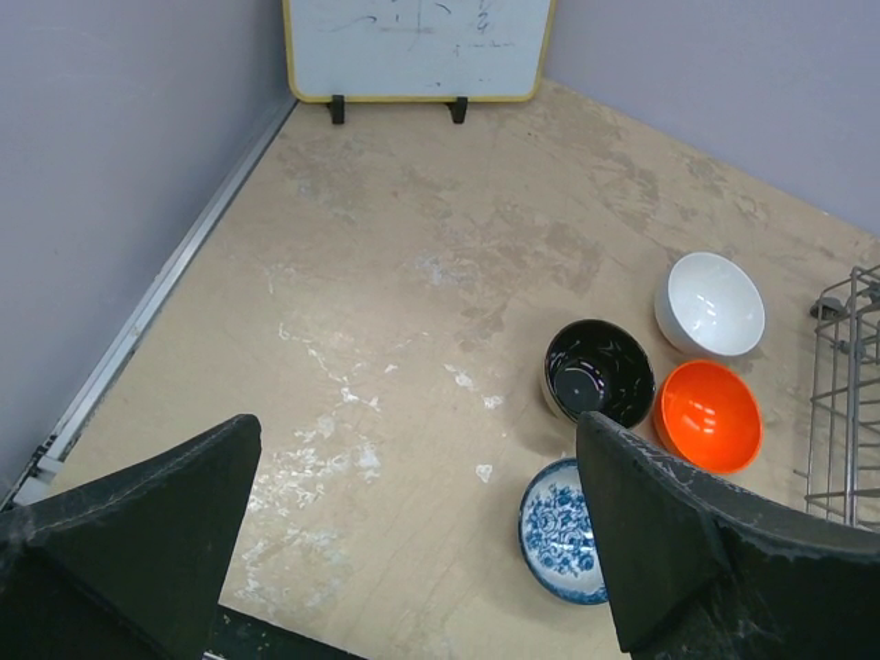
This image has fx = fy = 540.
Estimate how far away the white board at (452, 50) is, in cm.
62.3
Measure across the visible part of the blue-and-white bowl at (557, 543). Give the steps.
True size ~ 10.6 cm
Edges: (541, 471), (571, 601)
Size in pixels = sqrt((571 - 541)**2 + (601 - 471)**2) = 133 px
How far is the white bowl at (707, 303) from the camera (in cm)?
59.0
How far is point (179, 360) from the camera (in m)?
0.481
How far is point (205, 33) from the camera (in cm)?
46.0
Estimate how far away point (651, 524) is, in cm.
9.5
